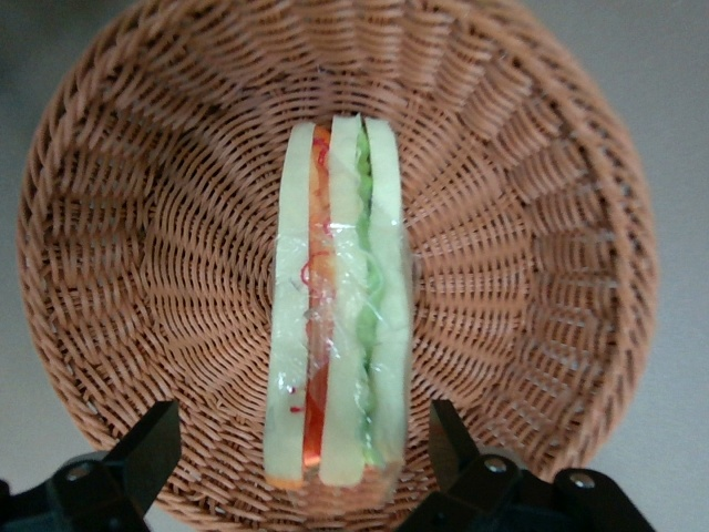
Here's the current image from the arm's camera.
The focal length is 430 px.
Operator: I want the one farther from the camera, the spot at (690,396) or the sandwich located at (338,300).
Robot: the spot at (690,396)
Operator: What's the distance between the spot at (555,227) and the spot at (34,416)?
Robot: 34.8 centimeters
Operator: In terms of distance from the camera, does the basket floor located at (144,243) exceed the spot at (34,416)?
Robot: no
Operator: How far away does the spot at (276,289) sit from the point where this was shot?
Robot: 15.8 centimeters
Operator: Depth check: is the spot at (598,20) in front of the spot at (299,371) from the camera's point of view?
Robot: no
Operator: How far away does the spot at (215,100) sit from the point where this was shot?
Robot: 21.6 centimeters
Operator: Tell me how far into the scene the spot at (555,227) sits, measured from the camera.
Robot: 20.5 centimeters
